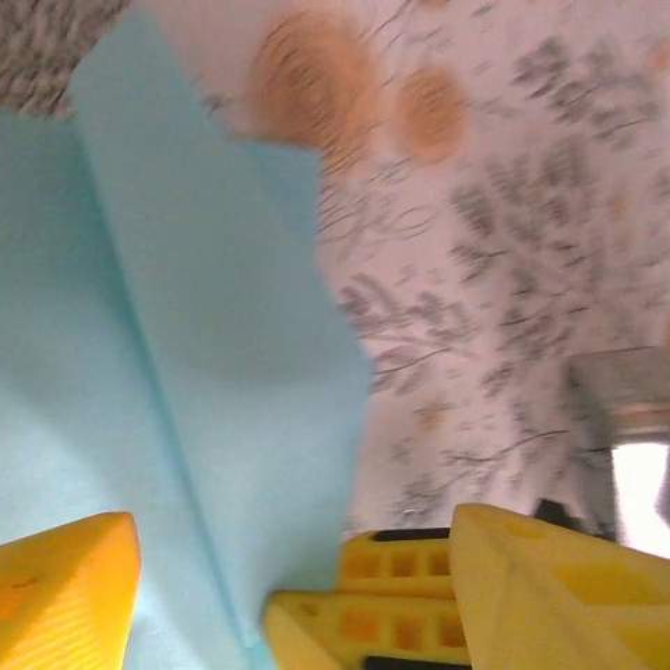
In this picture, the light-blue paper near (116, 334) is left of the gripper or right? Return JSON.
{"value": "left"}
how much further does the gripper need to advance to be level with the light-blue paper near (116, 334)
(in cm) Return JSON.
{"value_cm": 4.2}
